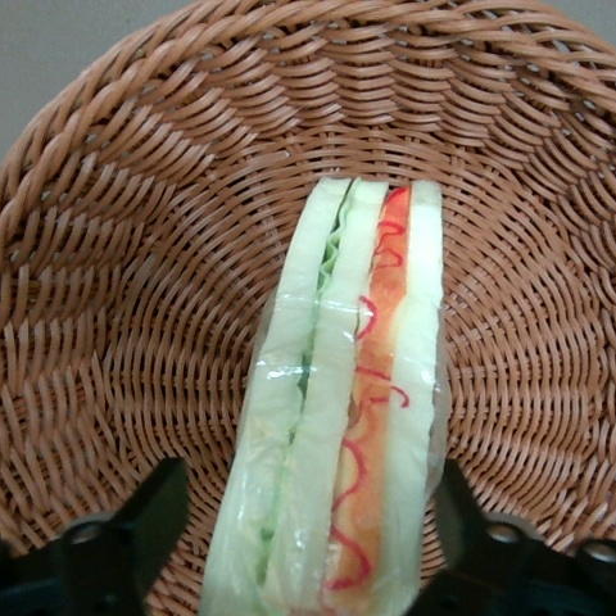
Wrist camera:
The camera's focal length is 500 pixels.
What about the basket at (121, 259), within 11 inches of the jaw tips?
Yes
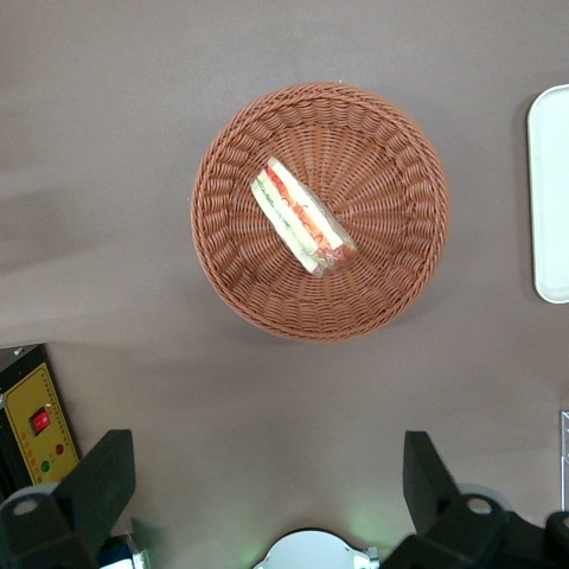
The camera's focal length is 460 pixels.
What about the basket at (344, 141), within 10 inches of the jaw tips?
No
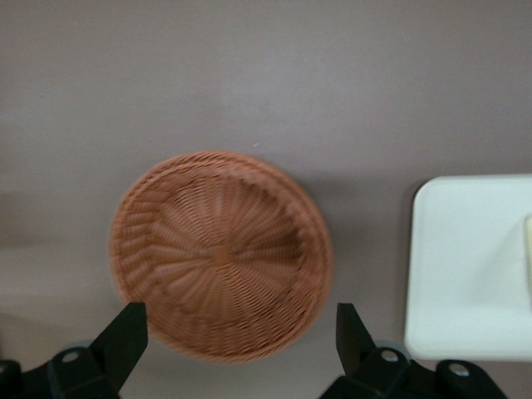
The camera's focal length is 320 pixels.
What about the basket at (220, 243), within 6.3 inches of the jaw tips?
No
